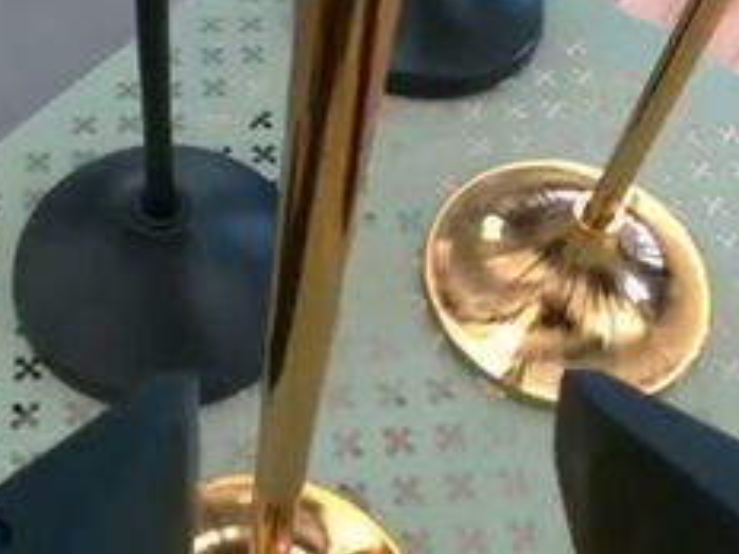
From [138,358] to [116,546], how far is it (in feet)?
0.505

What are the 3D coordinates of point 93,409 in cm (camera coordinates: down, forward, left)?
(2.9, 22.5, 6.1)

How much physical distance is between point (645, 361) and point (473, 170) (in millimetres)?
67

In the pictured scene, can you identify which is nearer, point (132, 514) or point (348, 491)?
point (132, 514)

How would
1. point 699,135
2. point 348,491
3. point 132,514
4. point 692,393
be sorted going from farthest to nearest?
point 699,135
point 692,393
point 348,491
point 132,514

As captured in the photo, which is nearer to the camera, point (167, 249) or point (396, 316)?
point (167, 249)

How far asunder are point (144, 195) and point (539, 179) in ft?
0.331

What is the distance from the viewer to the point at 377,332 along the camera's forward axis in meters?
0.245

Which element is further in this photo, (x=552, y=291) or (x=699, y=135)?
(x=699, y=135)

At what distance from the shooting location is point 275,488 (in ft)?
0.466

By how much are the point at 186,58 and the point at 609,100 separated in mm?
119

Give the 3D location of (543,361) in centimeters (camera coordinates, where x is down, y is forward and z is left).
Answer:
(1.9, 23.9, -3.9)

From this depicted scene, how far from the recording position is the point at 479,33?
0.283 meters

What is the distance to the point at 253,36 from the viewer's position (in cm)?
28.8

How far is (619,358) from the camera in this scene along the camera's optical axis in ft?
0.792

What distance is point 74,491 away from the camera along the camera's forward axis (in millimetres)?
76

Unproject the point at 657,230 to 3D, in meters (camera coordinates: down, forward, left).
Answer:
(-0.011, 0.258, -0.070)

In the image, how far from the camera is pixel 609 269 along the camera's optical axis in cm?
24.4

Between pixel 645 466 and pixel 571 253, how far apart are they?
161 millimetres

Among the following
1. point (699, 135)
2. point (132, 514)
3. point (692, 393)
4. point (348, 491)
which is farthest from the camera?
point (699, 135)

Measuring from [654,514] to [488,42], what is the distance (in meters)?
0.216

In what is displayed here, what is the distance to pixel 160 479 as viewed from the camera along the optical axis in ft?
0.281

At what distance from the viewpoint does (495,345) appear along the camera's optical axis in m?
0.241
